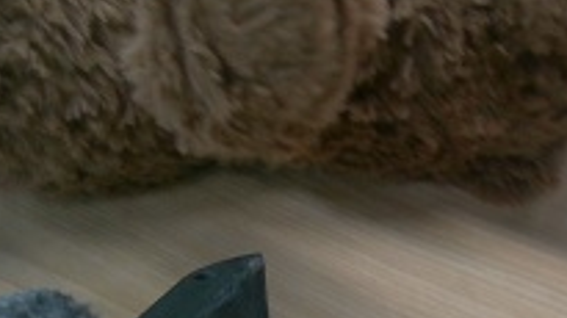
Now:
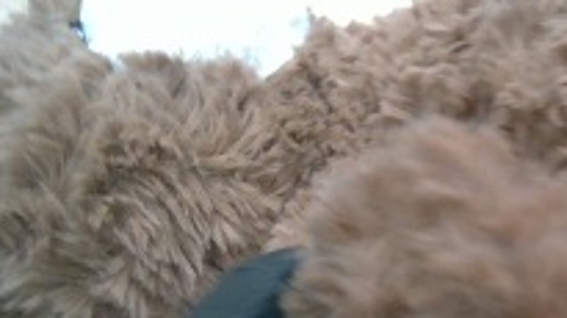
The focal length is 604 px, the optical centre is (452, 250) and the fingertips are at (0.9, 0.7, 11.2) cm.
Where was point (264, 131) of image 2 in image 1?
out of view
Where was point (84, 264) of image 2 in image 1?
out of view
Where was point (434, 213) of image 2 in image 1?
out of view
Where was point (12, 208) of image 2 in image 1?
out of view
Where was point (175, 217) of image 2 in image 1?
out of view
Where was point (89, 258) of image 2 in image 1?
out of view
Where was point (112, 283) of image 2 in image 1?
[14, 43]
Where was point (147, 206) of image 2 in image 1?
out of view
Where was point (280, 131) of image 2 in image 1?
out of view
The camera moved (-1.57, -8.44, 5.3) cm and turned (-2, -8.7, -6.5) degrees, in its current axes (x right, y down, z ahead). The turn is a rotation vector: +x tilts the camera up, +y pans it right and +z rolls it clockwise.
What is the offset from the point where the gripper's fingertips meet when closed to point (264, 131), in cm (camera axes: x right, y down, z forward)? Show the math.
In image 1: out of view, so can't triangulate
Depth by eye ~ 13.7 cm
Right of the camera = (x - centre x) * depth / focal length = (264 - 452) * 13.7 / 604 = -4.3 cm
Down from the camera = (y - centre y) * depth / focal length = (131 - 250) * 13.7 / 604 = -2.7 cm
From the fingertips = (right, down, depth) - fingertips = (-4.3, -2.7, 13.7) - (0.9, 0.7, 11.2) = (-5.2, -3.4, 2.5) cm
Between the fingers? no
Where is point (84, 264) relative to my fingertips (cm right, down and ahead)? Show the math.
In image 1: out of view, so can't triangulate
Depth by eye ~ 13.0 cm
Right of the camera = (x - centre x) * depth / focal length = (84 - 452) * 13.0 / 604 = -7.9 cm
Down from the camera = (y - centre y) * depth / focal length = (264 - 250) * 13.0 / 604 = 0.3 cm
From the fingertips = (right, down, depth) - fingertips = (-7.9, 0.3, 13.0) - (0.9, 0.7, 11.2) = (-8.8, -0.4, 1.8) cm
Between the fingers? no
